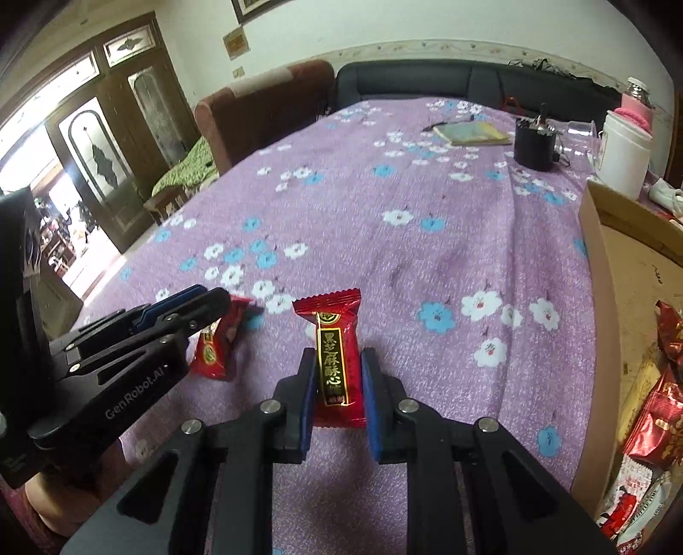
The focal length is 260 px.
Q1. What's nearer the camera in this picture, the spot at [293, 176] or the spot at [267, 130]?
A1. spot at [293, 176]

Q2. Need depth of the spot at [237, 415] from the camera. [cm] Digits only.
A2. 13.8

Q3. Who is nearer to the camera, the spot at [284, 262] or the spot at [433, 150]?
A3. spot at [284, 262]

